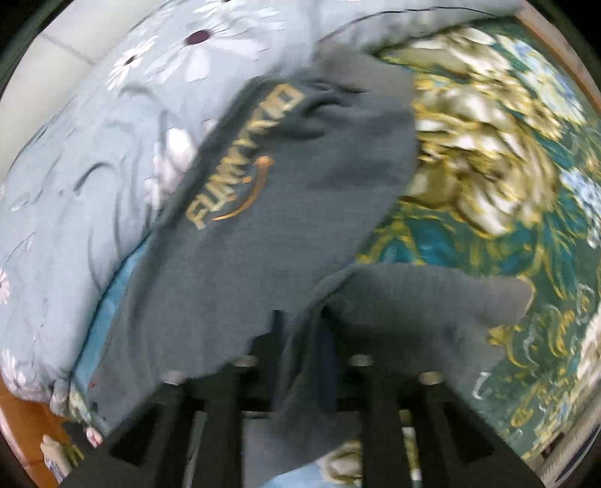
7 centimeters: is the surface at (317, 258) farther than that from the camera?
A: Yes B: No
A
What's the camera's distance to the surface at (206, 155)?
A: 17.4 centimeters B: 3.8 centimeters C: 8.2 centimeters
A
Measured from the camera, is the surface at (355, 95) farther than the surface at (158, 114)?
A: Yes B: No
B
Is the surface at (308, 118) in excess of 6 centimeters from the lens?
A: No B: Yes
B
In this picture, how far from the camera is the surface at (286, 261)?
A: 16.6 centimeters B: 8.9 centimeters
A
